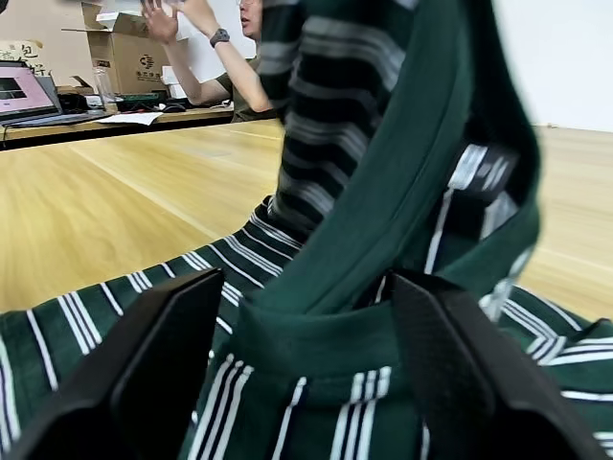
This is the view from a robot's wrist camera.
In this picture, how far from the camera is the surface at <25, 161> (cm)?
50.5 cm.
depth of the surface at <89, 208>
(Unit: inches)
12.0 in.
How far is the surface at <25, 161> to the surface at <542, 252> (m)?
0.744 m.
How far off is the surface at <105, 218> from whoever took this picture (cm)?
28.2 cm.
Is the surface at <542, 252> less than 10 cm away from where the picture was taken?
No.
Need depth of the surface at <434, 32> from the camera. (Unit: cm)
10.5 cm.
